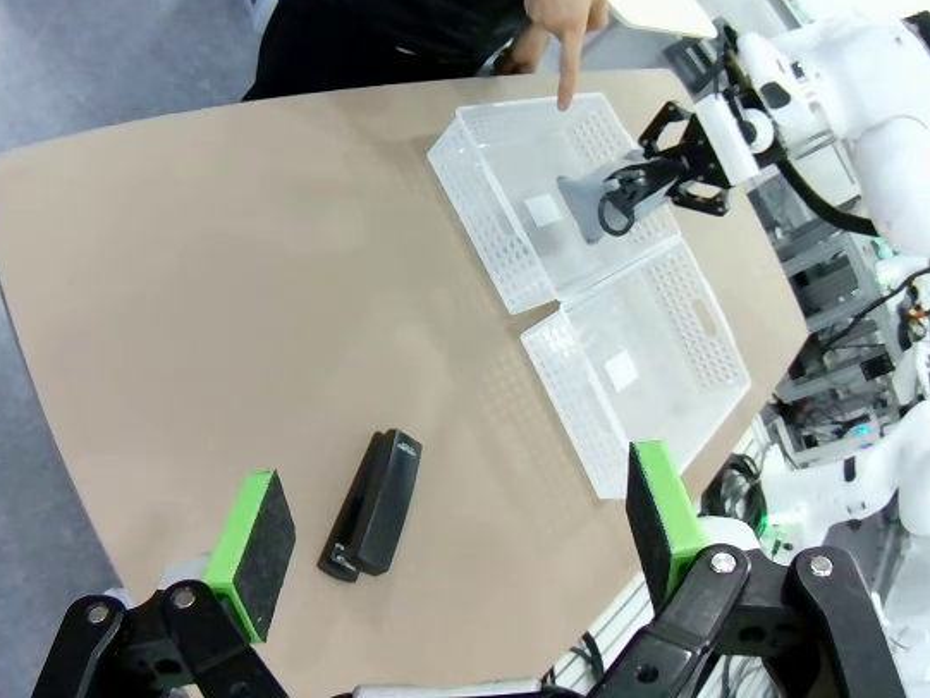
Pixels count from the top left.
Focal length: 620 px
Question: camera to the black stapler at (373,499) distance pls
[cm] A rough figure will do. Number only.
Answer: 43

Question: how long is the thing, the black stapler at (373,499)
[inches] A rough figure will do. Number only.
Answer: 5

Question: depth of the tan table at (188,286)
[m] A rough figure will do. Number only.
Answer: 0.46

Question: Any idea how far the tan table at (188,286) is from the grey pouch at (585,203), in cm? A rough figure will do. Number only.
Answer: 36

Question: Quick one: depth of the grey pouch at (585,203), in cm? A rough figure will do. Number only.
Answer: 56

